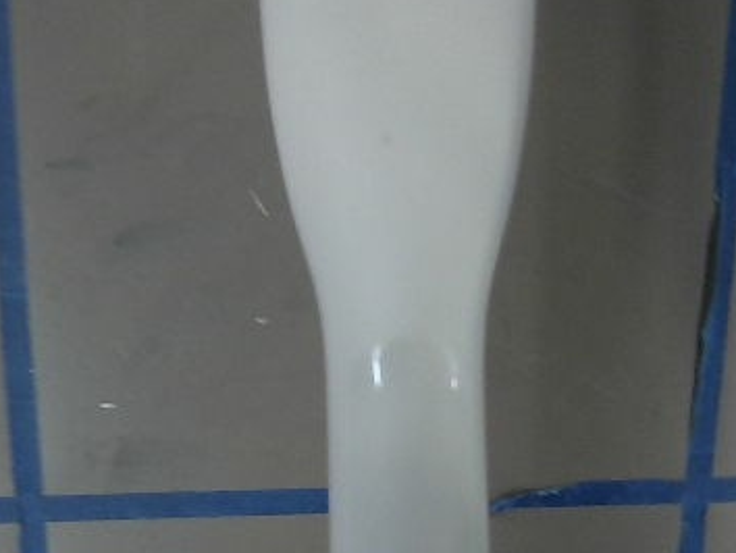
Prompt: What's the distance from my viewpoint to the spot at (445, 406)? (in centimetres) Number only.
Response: 13.1

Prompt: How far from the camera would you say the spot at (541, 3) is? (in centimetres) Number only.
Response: 30.8

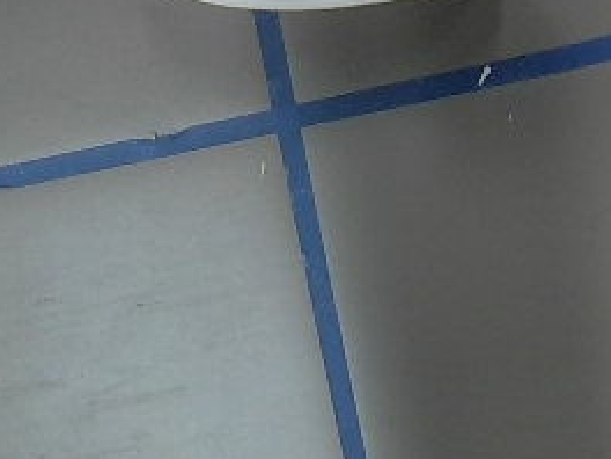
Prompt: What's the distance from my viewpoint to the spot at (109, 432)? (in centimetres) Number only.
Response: 46.9

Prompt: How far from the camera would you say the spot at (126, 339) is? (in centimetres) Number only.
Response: 46.4

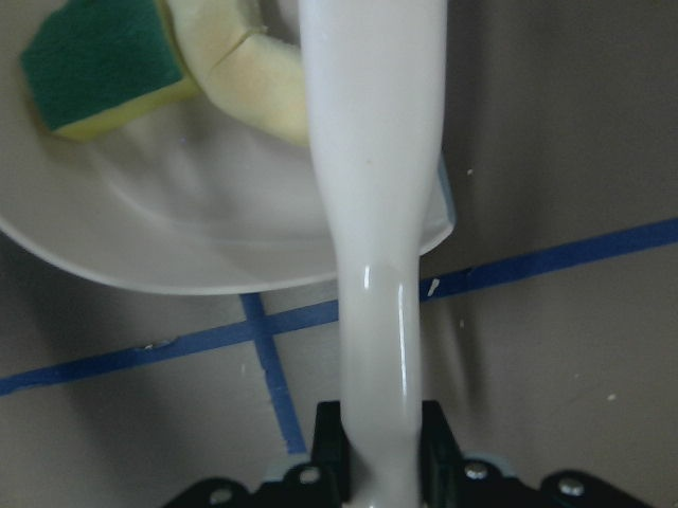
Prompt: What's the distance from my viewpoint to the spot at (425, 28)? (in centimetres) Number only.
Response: 12.5

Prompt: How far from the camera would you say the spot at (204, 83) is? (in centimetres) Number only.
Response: 18.4

